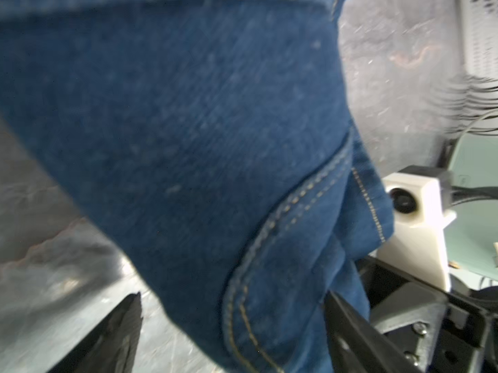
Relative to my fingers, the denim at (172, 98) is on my left.
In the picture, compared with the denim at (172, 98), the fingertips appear lower.
